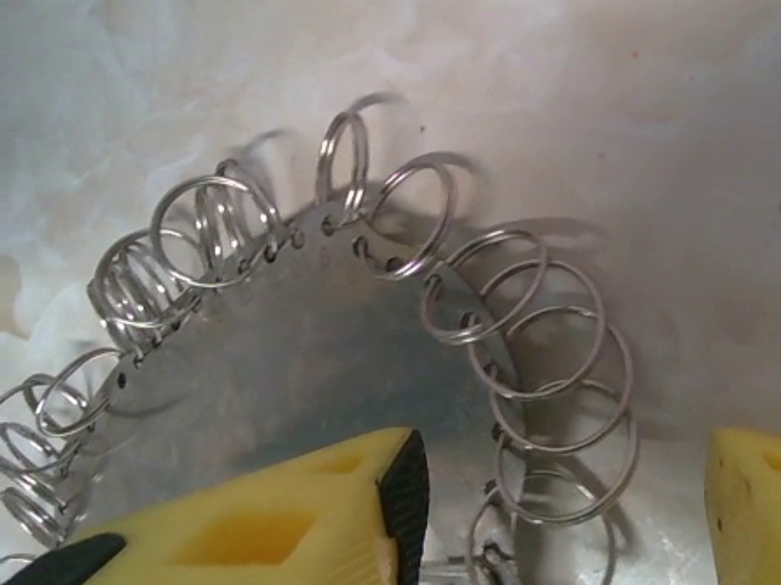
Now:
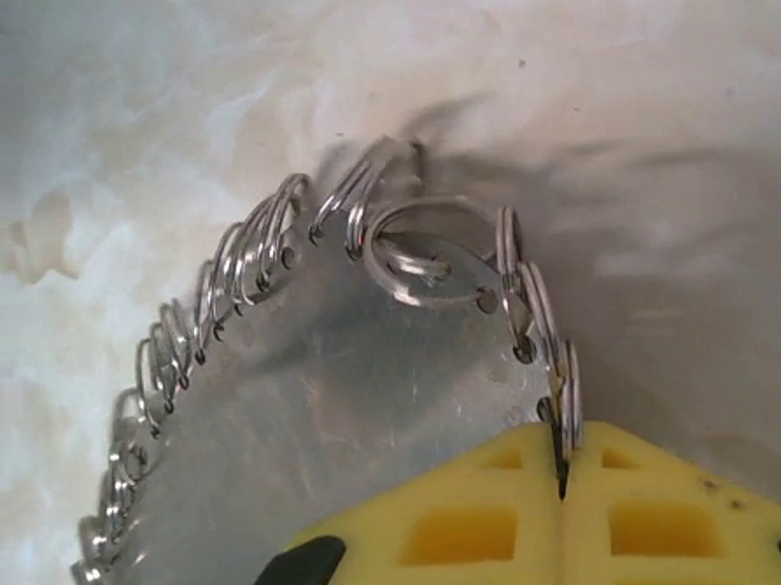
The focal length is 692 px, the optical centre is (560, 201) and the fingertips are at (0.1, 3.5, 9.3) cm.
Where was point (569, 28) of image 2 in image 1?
[462, 96]
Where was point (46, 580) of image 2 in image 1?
out of view
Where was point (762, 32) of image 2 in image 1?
[625, 99]
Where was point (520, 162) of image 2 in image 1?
[423, 218]
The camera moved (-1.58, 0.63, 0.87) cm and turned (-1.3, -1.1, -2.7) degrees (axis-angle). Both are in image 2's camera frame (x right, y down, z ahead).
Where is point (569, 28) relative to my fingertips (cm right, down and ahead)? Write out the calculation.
Same point in image 1: (462, 96)
Lens distortion: small
Without the rotation = (462, 96) rotated by (1.3, 1.1, 2.7) degrees = (481, 76)
Parallax in x = 481 − 569 = -88 px
Pixels from centre = 481 − 560 = -79 px
Depth = (focal length × move right − pixels from centre × move ahead) ÷ parallax = (692 × (-1.58) − (-79) × 0.87) ÷ (-88) = (-1093.36 − (-68.73)) ÷ (-88) = -1024.63 ÷ (-88) = 11.6 cm
Right of the camera = (x − centre x) × depth ÷ focal length = (569 − 560) × 11.6 ÷ 692 = 0.2 cm
Down from the camera = (y − centre y) × depth ÷ focal length = (28 − 201) × 11.6 ÷ 692 = -2.9 cm
Offset = (right, down, depth) − fingertips = (0.2, -2.9, 11.6) − (0.1, 3.5, 9.3) = (0.1, -6.4, 2.3) cm
Between the fingers? no
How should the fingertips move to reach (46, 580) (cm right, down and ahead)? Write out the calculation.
Same point in image 1: out of view, so can't triangulate
Depth by eye ≈ 20.0 cm
Right of the camera ≈ -15.1 cm
Down from the camera ≈ 11.1 cm
Offset = (right, down, depth) − fingertips = (-15.1, 11.1, 20.0) − (0.1, 3.5, 9.3) = (-15.2, 7.6, 10.7) cm
Between the fingers? no
